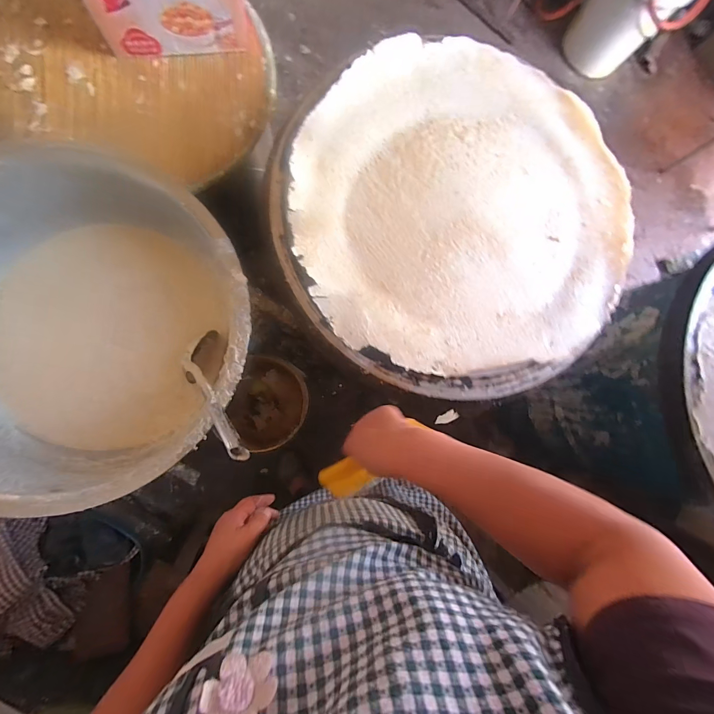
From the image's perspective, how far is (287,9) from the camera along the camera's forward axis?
4.508ft

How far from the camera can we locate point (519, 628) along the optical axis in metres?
0.211

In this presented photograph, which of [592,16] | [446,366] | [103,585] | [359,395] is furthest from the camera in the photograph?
[592,16]

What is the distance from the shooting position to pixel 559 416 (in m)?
0.967

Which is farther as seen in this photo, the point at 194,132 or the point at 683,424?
the point at 194,132

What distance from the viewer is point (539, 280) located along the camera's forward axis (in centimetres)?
59.2

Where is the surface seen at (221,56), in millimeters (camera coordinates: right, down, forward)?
(-294, -655, 746)

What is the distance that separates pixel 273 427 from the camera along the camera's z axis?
103.4 centimetres

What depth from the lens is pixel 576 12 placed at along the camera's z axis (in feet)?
4.981

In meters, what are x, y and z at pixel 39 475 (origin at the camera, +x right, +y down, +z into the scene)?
(-0.500, 0.187, 0.540)

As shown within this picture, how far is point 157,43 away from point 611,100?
1939mm

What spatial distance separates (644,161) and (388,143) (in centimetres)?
185.3

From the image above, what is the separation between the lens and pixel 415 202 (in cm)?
55.9

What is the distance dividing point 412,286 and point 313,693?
482 millimetres

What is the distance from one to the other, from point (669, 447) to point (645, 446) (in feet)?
0.208

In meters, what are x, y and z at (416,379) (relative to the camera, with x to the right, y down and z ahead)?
(0.095, 0.035, 0.548)

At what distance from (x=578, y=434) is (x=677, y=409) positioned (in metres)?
0.316

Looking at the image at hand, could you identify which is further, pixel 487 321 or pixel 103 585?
pixel 103 585

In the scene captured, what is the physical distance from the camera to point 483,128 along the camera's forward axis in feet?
1.946

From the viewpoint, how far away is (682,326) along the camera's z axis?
0.630 meters

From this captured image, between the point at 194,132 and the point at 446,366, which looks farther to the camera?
the point at 194,132

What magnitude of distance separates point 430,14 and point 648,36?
3.048 feet

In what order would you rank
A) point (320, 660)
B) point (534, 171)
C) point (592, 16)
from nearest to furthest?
point (320, 660) < point (534, 171) < point (592, 16)
